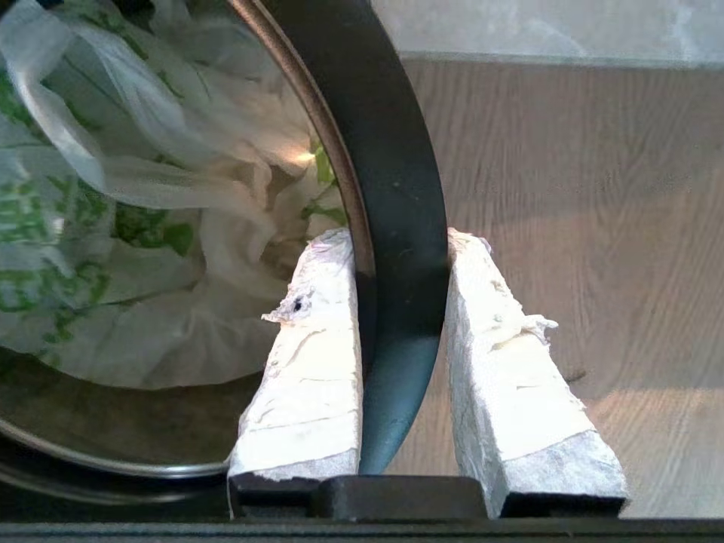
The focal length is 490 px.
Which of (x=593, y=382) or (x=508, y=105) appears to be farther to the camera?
(x=593, y=382)

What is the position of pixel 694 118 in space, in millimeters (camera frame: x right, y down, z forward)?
(324, -149, 473)

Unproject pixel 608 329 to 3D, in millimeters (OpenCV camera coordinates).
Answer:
(278, 66, 548)

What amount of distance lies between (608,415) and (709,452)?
159 millimetres

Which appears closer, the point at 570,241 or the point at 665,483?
the point at 570,241

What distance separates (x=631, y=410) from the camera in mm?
594

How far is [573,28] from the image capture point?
43.8cm

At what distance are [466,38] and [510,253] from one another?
212 millimetres

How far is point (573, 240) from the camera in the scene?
51.1 cm

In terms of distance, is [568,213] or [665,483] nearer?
[568,213]

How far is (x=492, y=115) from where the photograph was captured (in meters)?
0.465

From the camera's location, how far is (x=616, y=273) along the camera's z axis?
0.525 meters

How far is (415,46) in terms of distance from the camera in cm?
43.9

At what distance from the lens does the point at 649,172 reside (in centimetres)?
49.1

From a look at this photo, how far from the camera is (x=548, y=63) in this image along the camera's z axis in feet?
1.476

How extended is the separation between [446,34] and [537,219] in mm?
200

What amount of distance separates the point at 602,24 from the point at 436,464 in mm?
510
